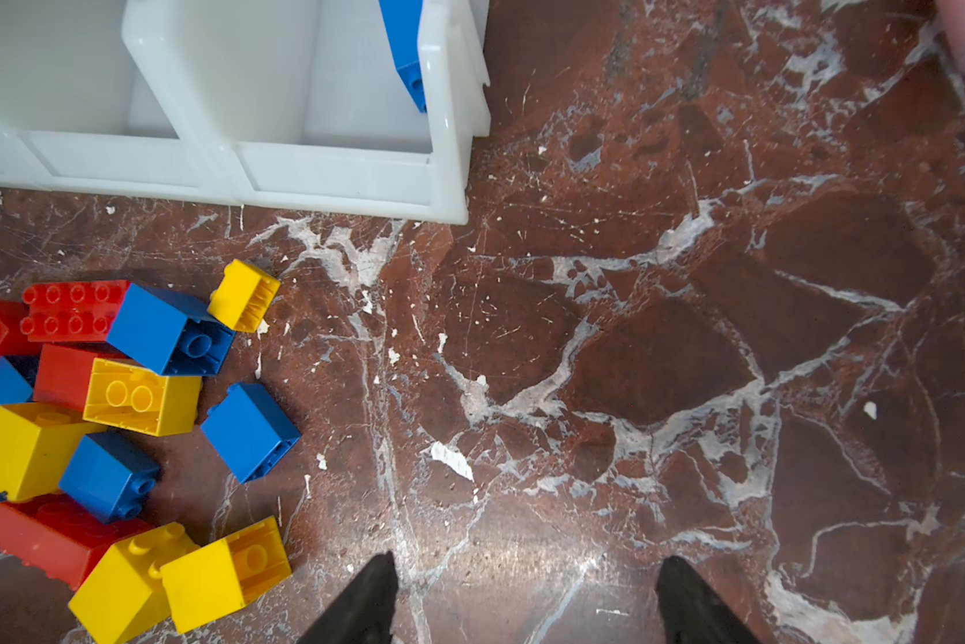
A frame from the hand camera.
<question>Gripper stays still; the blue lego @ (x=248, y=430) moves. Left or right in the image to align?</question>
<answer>Right.</answer>
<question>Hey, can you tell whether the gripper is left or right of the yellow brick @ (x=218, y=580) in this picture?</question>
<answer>Right.</answer>
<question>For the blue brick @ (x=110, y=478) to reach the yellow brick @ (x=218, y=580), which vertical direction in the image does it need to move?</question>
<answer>Down.</answer>
